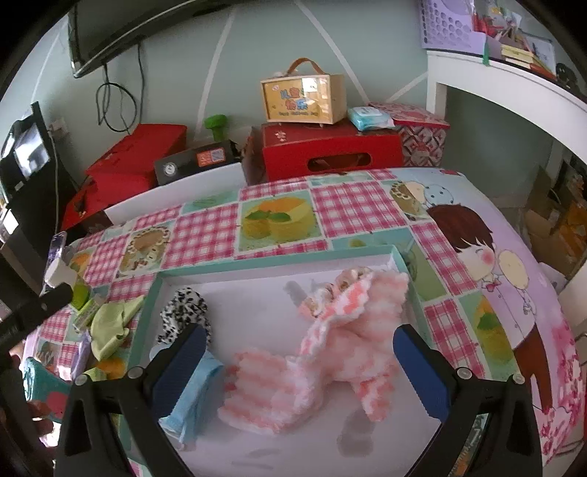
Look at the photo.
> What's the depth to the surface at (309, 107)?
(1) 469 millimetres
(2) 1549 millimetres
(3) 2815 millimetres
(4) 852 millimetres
1
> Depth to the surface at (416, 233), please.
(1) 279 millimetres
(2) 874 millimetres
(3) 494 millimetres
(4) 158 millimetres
1
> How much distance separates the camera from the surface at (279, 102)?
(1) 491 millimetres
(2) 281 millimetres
1
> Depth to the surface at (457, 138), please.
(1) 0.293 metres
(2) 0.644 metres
2
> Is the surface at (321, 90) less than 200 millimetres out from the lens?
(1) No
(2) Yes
1
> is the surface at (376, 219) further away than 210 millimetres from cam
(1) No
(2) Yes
2
